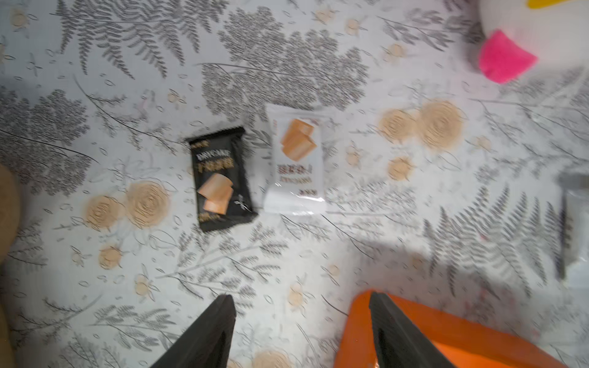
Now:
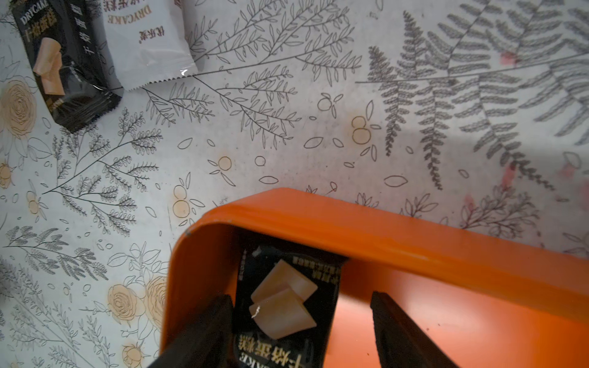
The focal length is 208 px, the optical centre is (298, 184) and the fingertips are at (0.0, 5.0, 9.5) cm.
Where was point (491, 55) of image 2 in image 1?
[476, 234]
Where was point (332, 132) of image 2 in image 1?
[402, 260]
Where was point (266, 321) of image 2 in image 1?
out of view
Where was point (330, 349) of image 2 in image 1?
out of view
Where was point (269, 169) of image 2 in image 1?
[362, 277]
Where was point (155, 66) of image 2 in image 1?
[300, 207]
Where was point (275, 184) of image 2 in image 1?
[364, 286]
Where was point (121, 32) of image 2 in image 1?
[285, 186]
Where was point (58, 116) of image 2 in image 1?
[208, 224]
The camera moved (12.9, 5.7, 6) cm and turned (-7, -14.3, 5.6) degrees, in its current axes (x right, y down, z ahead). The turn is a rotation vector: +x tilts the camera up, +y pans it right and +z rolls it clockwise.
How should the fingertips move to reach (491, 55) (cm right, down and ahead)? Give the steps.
Same point in image 1: (476, 234)
Lens distortion: small, but non-square pixels can throw off triangulation
Estimated depth ≈ 9.0 cm
Right of the camera ≈ 8.4 cm
Down from the camera ≈ -5.2 cm
Offset = (right, down, depth) - fingertips = (8.4, -5.2, 9.0) - (0.0, 5.0, 9.5) = (8.4, -10.2, -0.5) cm
Would the fingertips close on that exact spot? no
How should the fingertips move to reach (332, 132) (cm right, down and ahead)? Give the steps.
Same point in image 1: (402, 260)
Lens distortion: small
Corrected for the turn = (402, 260) rotated by (7, 14.3, -5.6) degrees = (479, 229)
Shift in x = 479 - 332 = 147 px
Pixels from centre = 479 - 298 = 181 px
Depth = (focal length × move right - pixels from centre × move ahead) / shift = (208 × 12.9 - 181 × 6) / 147 = (2683.2 - 1086) / 147 = 1597.2 / 147 = 10.9 cm
Right of the camera ≈ 1.8 cm
Down from the camera ≈ -2.5 cm
Offset = (right, down, depth) - fingertips = (1.8, -2.5, 10.9) - (0.0, 5.0, 9.5) = (1.8, -7.5, 1.4) cm
Would the fingertips close on that exact spot? no
